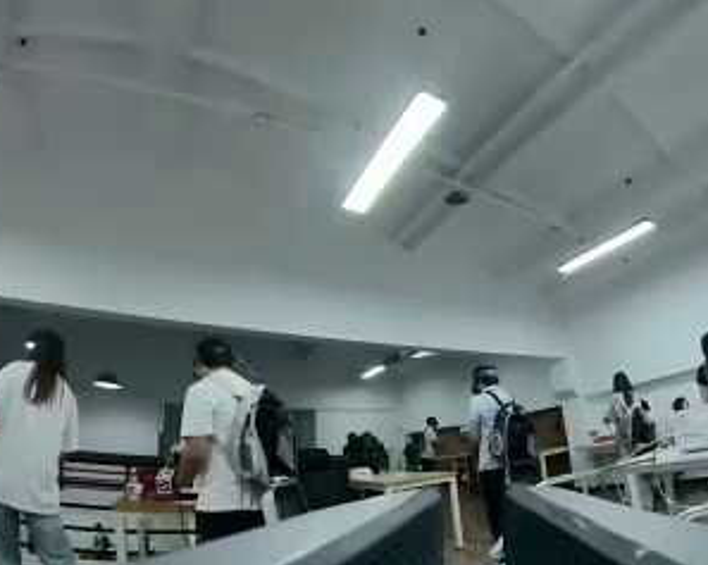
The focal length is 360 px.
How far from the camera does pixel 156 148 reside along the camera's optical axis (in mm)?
3364

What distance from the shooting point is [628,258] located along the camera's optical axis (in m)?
3.979

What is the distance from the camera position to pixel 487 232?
4.132 metres

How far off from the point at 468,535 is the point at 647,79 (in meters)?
4.495

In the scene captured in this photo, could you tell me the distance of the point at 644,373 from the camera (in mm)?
3450

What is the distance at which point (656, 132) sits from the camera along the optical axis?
2.525 m

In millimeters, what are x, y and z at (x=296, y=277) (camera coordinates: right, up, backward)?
(-560, 49, -3653)

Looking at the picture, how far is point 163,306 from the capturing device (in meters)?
3.094

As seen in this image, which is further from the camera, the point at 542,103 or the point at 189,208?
the point at 189,208

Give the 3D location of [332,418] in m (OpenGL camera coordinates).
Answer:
(-0.427, -2.256, -5.936)

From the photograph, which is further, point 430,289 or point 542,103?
point 430,289

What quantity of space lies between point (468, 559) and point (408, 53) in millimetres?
3974

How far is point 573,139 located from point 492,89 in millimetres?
985

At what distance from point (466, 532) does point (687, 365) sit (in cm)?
327.4

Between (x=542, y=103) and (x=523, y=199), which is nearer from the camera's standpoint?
(x=542, y=103)

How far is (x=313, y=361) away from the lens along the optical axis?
6191mm

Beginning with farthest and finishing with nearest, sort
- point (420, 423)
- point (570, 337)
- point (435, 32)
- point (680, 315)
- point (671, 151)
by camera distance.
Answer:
point (420, 423) > point (570, 337) > point (680, 315) > point (671, 151) > point (435, 32)

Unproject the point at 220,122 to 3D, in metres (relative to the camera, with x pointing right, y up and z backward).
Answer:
(-1.199, 1.372, -3.134)

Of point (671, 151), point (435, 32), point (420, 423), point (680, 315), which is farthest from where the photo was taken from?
point (420, 423)

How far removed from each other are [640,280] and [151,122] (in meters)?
5.753

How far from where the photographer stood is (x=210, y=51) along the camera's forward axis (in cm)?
255.5

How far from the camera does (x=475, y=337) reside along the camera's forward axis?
4.132 meters

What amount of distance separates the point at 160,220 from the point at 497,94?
3125 millimetres
